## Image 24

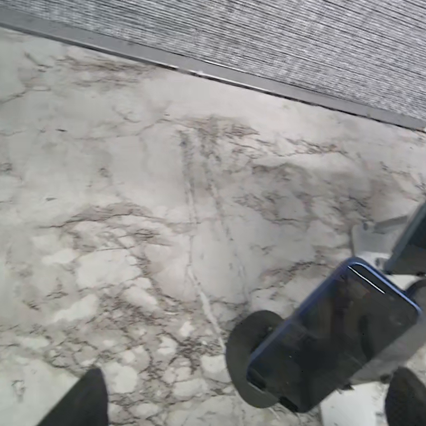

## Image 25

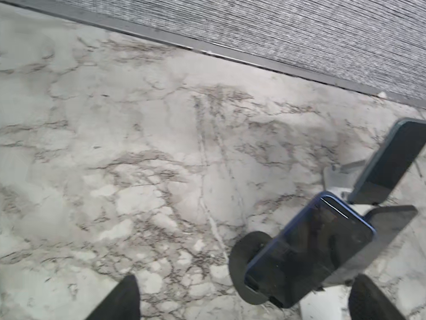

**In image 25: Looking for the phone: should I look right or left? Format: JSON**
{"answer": "right"}

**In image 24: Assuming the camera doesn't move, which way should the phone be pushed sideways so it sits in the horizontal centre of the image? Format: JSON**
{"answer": "left"}

